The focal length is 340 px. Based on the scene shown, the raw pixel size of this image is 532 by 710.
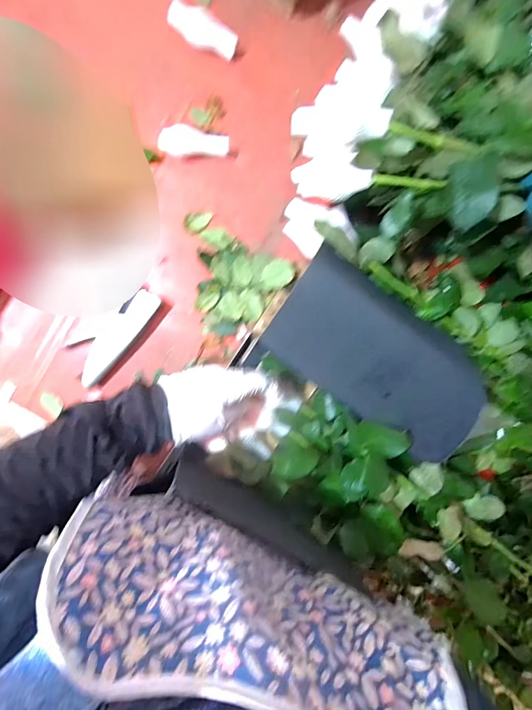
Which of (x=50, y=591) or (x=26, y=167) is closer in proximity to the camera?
(x=50, y=591)

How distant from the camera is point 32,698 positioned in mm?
139

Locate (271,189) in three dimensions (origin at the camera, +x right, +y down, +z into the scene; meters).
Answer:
(0.008, -0.231, 0.481)

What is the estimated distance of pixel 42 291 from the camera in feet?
1.522

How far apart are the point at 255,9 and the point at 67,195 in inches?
13.26

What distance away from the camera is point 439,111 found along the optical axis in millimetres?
381

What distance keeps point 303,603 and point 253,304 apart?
1.129 ft

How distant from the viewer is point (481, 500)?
1.527 ft

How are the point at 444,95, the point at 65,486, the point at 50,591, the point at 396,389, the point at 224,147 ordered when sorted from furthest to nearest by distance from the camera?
the point at 224,147, the point at 444,95, the point at 396,389, the point at 65,486, the point at 50,591

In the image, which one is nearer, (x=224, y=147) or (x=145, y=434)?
(x=145, y=434)

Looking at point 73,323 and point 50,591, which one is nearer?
point 50,591

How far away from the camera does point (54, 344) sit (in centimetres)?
49.1

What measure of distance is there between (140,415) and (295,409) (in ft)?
0.623

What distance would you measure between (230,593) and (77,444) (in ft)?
0.591

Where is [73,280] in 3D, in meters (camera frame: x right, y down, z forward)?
(-0.260, -0.100, 0.462)

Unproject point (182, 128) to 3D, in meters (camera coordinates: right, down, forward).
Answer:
(-0.106, -0.286, 0.434)

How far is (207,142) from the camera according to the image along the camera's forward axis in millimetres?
438

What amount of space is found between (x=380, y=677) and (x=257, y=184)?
1.687 feet

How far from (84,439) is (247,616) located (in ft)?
0.639

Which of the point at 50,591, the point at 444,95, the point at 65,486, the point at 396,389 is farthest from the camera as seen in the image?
the point at 444,95

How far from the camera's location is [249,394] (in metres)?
0.361

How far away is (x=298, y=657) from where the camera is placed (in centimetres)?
19.7

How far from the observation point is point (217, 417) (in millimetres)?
344
